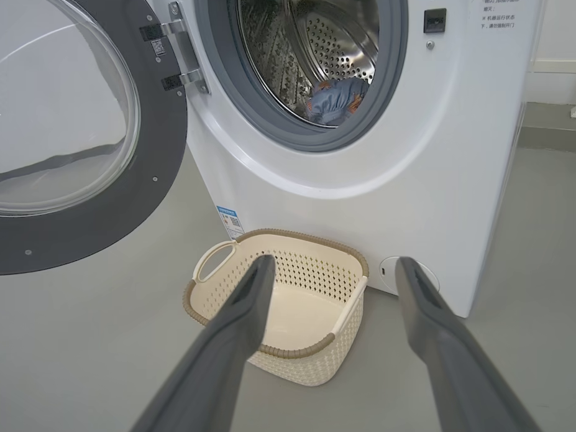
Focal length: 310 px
**Tell me how far into the scene the spot at 97,383 sits, measured from the camera. (Unit: cm)**
55.0 cm.

**Which one is farther, camera-wise: the spot at 64,167 or the clothes located at 334,101?**
The clothes located at 334,101.

**Okay, the spot at 325,197 versus the spot at 437,166: which one's closer to the camera?**
The spot at 437,166.

**If I'm looking through this camera, how far away is the spot at 553,38? (Unit: cm)**
69.8 cm.

**How far away from the viewer does the spot at 68,261 sit? (Unit: cm)**
48.1 cm.

**Find the distance between the spot at 317,9 and the camera. (Unit: cm)**
61.1 cm.

**How much is the distance from the spot at 97,383 to the clothes located at 334,101? (Unit: cm)**
62.6 cm.

